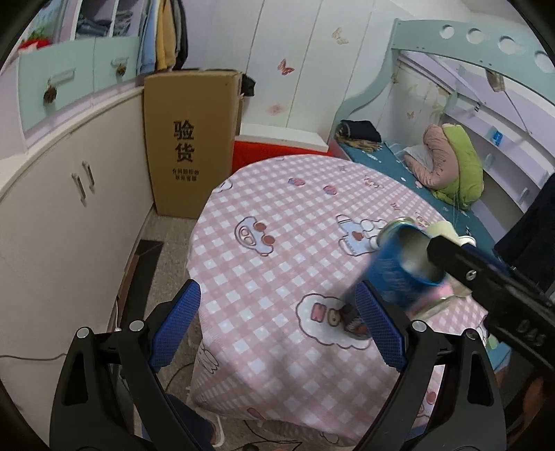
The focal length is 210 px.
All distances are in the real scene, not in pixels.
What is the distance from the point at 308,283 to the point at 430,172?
154.0 cm

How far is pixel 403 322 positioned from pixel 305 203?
28.2 cm

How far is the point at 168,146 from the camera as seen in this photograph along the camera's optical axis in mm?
891

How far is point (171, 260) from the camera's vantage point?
0.976 metres

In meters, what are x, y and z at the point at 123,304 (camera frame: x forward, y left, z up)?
(0.723, 0.695, -0.367)

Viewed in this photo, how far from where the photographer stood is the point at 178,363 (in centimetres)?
63.4

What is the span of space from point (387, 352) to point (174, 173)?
3.745 ft

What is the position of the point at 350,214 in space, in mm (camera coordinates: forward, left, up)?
(348, -123, 15)

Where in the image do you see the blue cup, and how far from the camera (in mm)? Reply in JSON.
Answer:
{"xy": [402, 267], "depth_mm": 127}

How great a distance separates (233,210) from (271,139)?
117.5 cm

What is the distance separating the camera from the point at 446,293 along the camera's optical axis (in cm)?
16.8

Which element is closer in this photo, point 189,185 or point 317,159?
point 317,159

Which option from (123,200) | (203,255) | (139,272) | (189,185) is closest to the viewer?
(203,255)

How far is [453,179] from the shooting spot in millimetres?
1097

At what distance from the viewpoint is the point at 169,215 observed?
1187mm

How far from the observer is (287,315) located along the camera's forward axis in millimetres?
200

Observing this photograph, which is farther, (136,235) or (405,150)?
(405,150)

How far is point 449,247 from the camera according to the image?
0.095m
